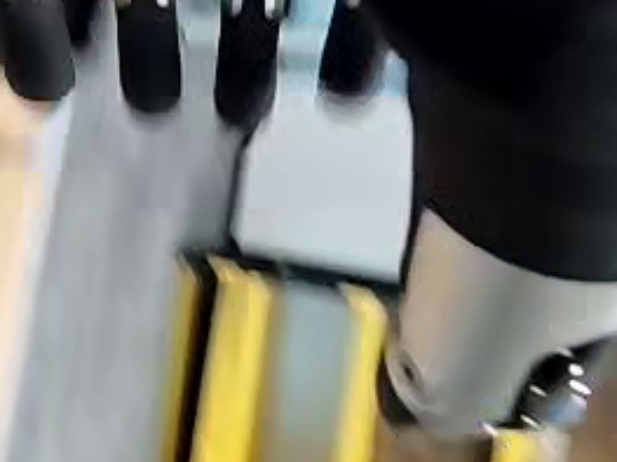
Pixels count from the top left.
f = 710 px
What distance is the spot at pixel (141, 50) from the camera at in cm? Format: JSON Answer: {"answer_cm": 16.7}
I need to know which is nearer the camera, the spot at pixel (444, 341) or the spot at pixel (573, 235). Format: JSON Answer: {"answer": "spot at pixel (573, 235)"}
Which is the more distant of the spot at pixel (428, 320) and the spot at pixel (568, 174)? Format: JSON Answer: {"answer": "spot at pixel (428, 320)"}
